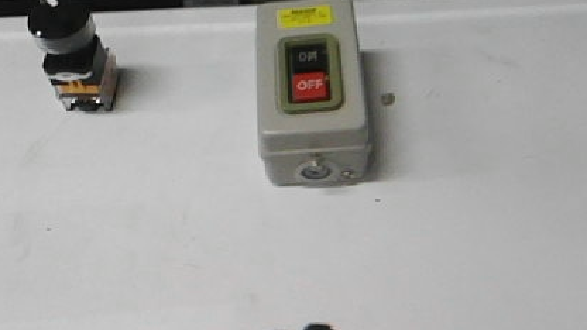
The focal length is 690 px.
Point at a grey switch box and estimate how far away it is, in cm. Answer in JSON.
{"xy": [313, 109], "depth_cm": 35.4}
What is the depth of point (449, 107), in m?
0.416
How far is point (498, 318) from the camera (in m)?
0.340
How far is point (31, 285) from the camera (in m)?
0.367
